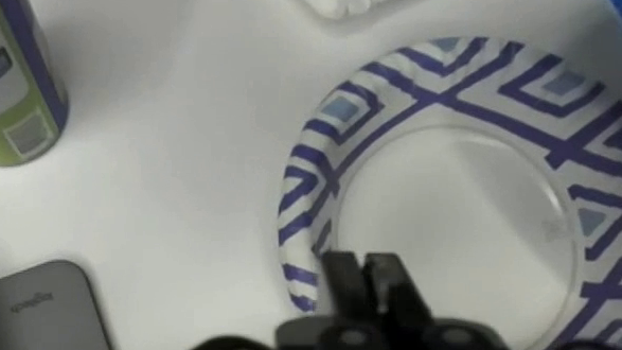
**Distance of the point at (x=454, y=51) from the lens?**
The photo places the point at (x=454, y=51) at a depth of 310 mm.

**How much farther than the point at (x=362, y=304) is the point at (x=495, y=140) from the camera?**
The depth gap between the point at (x=362, y=304) and the farther point at (x=495, y=140) is 192 mm.

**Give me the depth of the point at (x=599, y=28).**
Seen from the camera, the point at (x=599, y=28) lies at a depth of 360 mm.

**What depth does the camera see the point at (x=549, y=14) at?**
In camera coordinates, the point at (x=549, y=14) has a depth of 359 mm.

